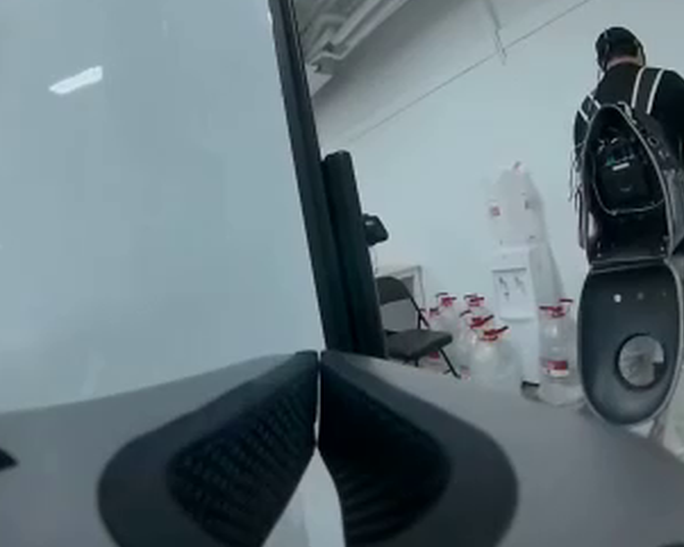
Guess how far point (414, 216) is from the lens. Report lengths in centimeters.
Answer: 318.9cm.
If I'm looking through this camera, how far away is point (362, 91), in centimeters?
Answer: 343.4cm.
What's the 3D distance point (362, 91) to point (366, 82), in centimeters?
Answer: 13.3cm.
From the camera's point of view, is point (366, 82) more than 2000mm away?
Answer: Yes.
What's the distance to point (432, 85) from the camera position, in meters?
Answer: 2.671m.
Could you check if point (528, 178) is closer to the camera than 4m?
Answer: Yes.
